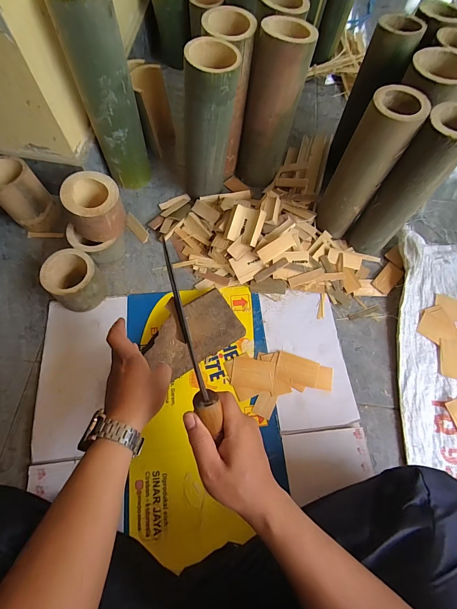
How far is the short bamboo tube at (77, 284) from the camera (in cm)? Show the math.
Opposite edges: (49, 256), (100, 303)
True size ≈ 12.8 cm
Size in the image = √((100 - 49)² + (303 - 256)²) = 69 px
Focal length ≈ 300 px
Depth = focal length × true size / size in the image = 300 × 12.8 / 69 = 55.7 cm
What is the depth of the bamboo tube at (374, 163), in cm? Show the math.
Opposite edges: (414, 89), (318, 229)
True size ≈ 30.5 cm
Size in the image = √((414 - 318)² + (229 - 89)²) = 170 px
Depth = focal length × true size / size in the image = 300 × 30.5 / 170 = 53.8 cm
